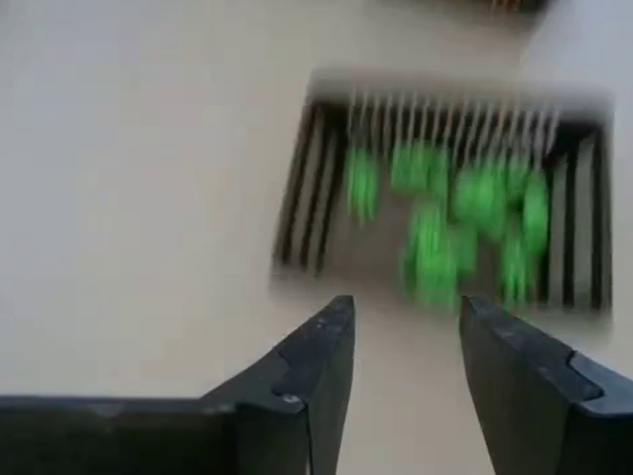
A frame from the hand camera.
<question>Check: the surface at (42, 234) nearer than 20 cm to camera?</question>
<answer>nope</answer>
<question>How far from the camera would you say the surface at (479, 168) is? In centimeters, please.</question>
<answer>24.9 cm</answer>
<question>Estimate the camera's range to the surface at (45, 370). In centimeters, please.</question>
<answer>27.0 cm</answer>
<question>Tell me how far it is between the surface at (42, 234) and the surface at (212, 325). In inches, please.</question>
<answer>5.4 in</answer>
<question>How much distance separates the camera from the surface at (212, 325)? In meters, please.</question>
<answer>0.261 m</answer>
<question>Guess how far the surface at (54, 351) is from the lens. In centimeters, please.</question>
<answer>27.2 cm</answer>
